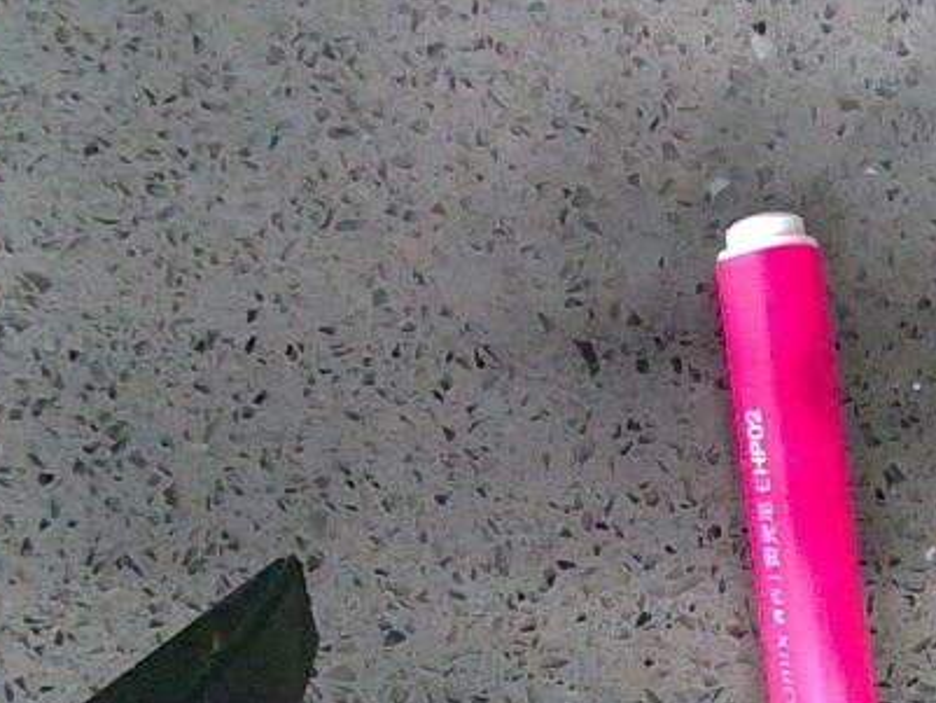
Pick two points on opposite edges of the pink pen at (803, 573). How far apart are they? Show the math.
Real span ≈ 1.5 cm
Edge pixels: (754, 580), (858, 567)
Apparent span = √((858 − 754)² + (580 − 567)²) = 105 px
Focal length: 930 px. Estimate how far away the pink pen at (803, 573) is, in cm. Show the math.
Depth = focal length × real span / apparent span = 930 × 1.5 / 105 = 13.3 cm
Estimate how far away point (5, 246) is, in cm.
14.1
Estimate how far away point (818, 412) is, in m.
0.130
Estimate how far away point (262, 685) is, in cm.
8.9
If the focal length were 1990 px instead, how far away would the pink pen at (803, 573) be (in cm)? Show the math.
Depth = focal length × real span / apparent span = 1990 × 1.5 / 105 = 28.4 cm
